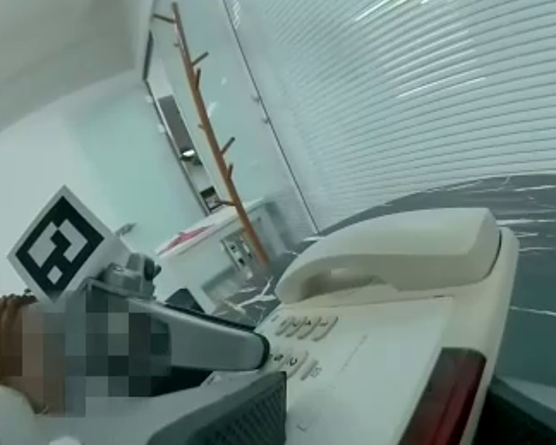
The surface at 489,67 is how far from the camera?
1. 45 cm
2. 21 cm
1.
Camera-to-surface at 447,81 range?
1. 19 cm
2. 56 cm
3. 39 cm
4. 27 cm
2.
Please report the distance between the lens and the surface at 193,136.
1. 240 cm
2. 1107 cm
3. 516 cm
4. 112 cm
1.
Report the point-to-point distance between the surface at 354,177 and the surface at 347,71.
1. 19 cm
2. 10 cm
3. 39 cm
3.
Which one's further back, the surface at 347,71 or the surface at 175,244?
1. the surface at 347,71
2. the surface at 175,244
2.
Is it more than 70 cm from the camera to the surface at 354,177?
1. Yes
2. No
1.
How far into the scene is the surface at 313,98, counting from the camera?
1. 188 cm
2. 346 cm
3. 102 cm
3.
